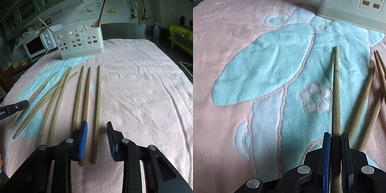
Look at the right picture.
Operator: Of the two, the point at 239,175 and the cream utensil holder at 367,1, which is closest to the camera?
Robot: The point at 239,175.
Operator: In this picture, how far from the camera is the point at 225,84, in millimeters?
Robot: 183 millimeters.
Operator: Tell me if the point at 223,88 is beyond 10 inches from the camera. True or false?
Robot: False.
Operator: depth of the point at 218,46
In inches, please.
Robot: 8.9 inches.
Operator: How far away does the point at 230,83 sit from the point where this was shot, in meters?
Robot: 0.184 meters.
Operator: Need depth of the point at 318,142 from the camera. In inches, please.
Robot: 5.8 inches.
